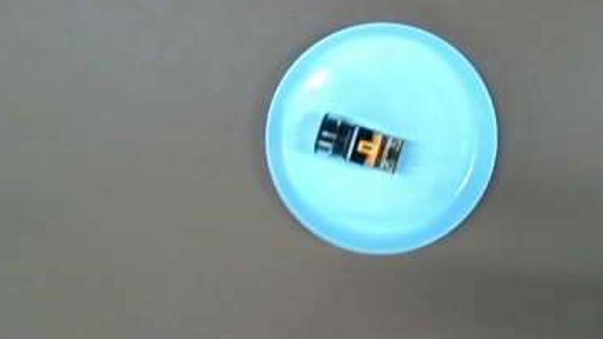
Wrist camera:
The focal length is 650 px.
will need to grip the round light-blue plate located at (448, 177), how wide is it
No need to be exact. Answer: 187 mm
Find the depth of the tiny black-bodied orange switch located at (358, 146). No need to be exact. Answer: 500 mm
